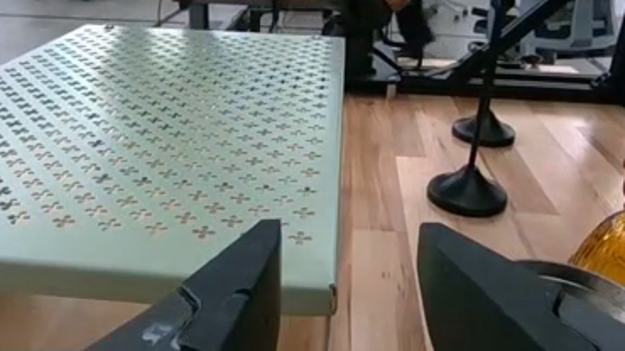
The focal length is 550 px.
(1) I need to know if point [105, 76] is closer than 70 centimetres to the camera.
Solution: yes
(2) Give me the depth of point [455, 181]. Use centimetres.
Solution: 50
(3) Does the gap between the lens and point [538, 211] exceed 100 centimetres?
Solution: no
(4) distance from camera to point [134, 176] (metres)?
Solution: 0.22
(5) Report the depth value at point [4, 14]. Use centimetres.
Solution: 479
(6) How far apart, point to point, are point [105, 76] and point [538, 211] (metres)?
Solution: 0.37
